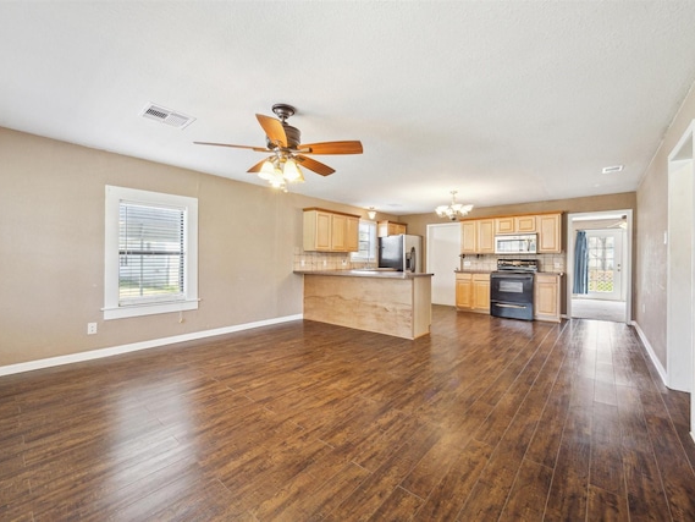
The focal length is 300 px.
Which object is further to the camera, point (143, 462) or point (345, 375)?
point (345, 375)

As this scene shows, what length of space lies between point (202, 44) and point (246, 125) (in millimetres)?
1087

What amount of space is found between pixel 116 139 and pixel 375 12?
10.4 feet

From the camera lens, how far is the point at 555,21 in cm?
164

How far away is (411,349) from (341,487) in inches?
102

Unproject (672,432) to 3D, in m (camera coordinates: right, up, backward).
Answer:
(2.20, -1.16, -2.09)

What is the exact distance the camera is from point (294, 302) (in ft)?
19.4

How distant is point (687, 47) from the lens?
184 centimetres

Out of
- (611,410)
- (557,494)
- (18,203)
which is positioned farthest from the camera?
(18,203)

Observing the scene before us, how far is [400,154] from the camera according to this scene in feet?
12.2

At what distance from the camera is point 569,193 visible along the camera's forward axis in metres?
5.80

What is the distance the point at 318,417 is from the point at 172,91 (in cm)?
273

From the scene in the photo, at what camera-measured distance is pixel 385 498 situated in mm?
1484

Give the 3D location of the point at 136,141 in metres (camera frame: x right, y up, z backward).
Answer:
(-2.35, 1.33, -3.32)

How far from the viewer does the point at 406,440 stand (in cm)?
196

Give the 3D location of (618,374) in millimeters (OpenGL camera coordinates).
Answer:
(2784, -1166, -3156)

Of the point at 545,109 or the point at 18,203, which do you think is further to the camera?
the point at 18,203

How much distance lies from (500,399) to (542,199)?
5.34 metres

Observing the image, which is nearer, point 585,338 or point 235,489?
point 235,489

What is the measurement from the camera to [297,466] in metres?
1.71

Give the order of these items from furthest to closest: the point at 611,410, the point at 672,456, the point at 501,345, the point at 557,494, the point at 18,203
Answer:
the point at 501,345 > the point at 18,203 > the point at 611,410 > the point at 672,456 > the point at 557,494

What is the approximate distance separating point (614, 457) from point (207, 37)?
345 cm

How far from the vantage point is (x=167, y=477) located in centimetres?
161
